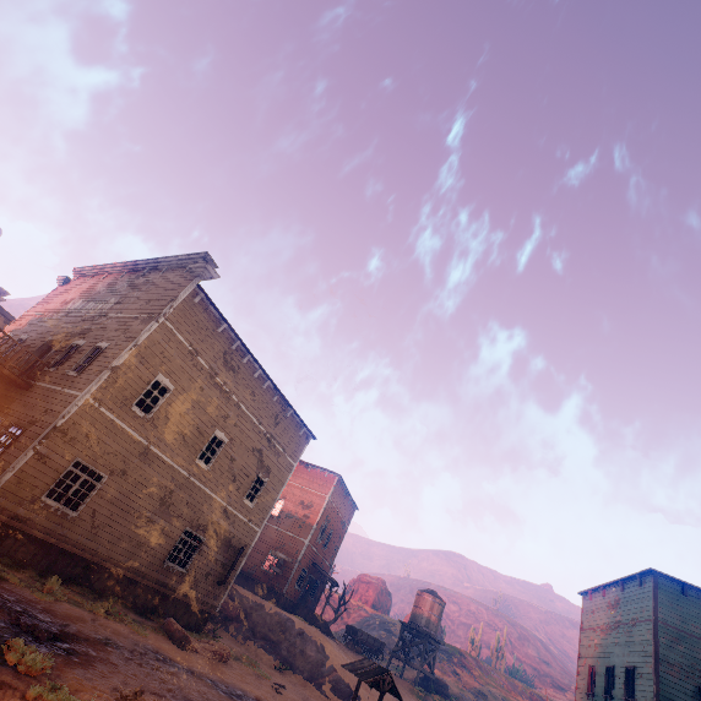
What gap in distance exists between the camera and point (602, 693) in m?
19.7

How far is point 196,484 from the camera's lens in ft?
57.0

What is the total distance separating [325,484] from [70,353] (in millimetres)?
24149

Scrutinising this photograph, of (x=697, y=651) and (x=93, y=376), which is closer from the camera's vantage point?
(x=93, y=376)

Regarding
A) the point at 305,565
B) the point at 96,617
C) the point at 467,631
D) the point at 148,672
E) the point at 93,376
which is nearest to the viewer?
the point at 148,672

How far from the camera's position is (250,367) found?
19.7m

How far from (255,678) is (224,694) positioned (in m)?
5.24

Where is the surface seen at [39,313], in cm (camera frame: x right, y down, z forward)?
(-1752, -205, 2188)

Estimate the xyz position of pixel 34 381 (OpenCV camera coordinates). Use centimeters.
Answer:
(-1266, 129, 1551)

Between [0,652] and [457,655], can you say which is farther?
[457,655]

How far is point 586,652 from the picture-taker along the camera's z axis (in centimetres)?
2244

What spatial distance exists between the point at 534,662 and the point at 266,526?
60.5 m

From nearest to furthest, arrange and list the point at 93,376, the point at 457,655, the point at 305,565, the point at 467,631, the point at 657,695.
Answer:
the point at 93,376
the point at 657,695
the point at 305,565
the point at 457,655
the point at 467,631

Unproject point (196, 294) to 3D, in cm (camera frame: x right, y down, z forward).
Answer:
(-667, -237, 1689)

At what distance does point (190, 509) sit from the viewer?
17.2 m

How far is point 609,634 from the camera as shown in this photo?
20.8m

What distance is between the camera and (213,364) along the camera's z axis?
17.8 m

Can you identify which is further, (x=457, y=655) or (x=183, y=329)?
(x=457, y=655)

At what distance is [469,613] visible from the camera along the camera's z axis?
239 ft

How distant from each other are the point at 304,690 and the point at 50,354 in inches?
760

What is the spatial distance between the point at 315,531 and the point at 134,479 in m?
21.5

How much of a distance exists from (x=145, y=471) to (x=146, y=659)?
6.88 meters

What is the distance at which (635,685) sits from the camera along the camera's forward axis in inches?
689
